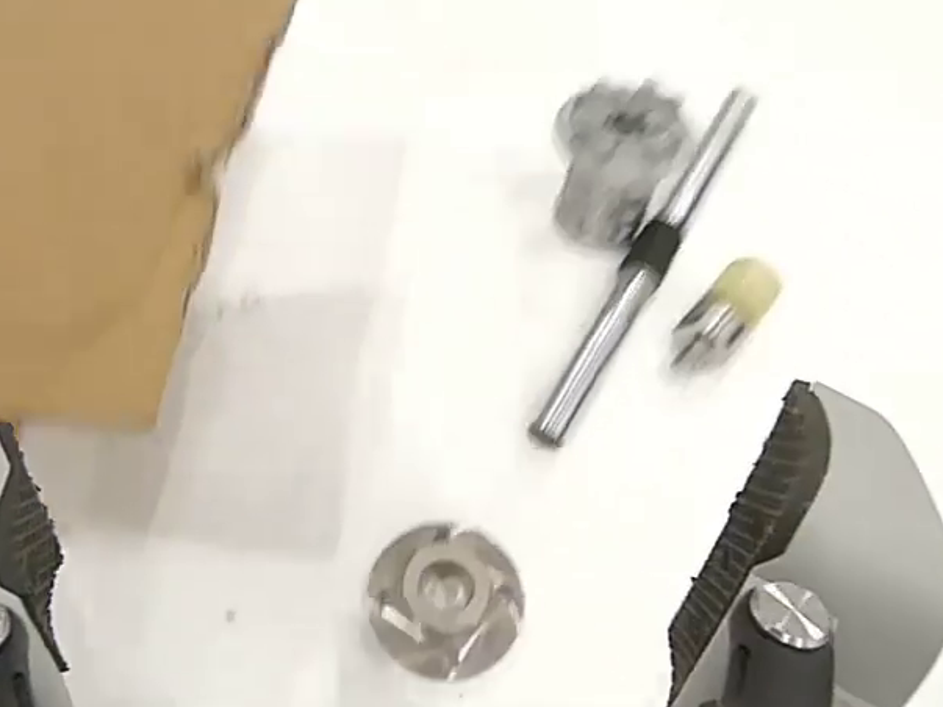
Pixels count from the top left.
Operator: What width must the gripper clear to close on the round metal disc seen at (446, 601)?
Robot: About 5.7cm.
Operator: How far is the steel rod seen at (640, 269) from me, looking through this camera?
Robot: About 31.9cm.
